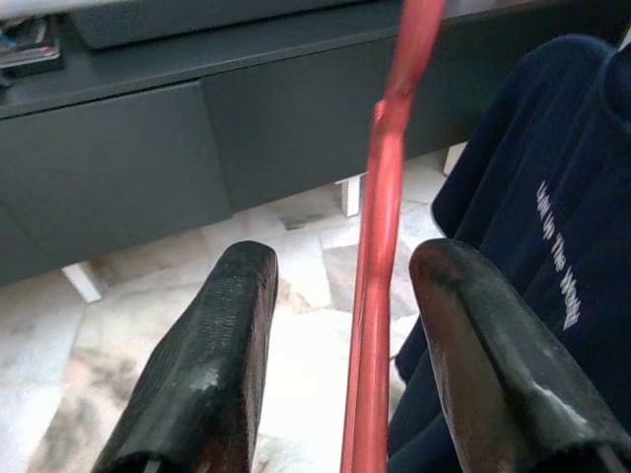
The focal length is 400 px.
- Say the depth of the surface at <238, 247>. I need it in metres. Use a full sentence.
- From the viewpoint of this photo, the surface at <238, 247> is 0.104 metres away.
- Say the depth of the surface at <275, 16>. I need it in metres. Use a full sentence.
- From the viewpoint of this photo, the surface at <275, 16> is 0.825 metres away.
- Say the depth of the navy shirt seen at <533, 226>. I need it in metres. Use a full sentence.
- From the viewpoint of this photo, the navy shirt seen at <533, 226> is 0.275 metres away.
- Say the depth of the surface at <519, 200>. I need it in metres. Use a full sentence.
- From the viewpoint of this photo, the surface at <519, 200> is 0.292 metres away.
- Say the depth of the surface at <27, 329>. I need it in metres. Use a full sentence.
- From the viewpoint of this photo, the surface at <27, 329> is 0.952 metres away.
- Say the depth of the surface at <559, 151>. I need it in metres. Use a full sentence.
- From the viewpoint of this photo, the surface at <559, 151> is 0.253 metres away.
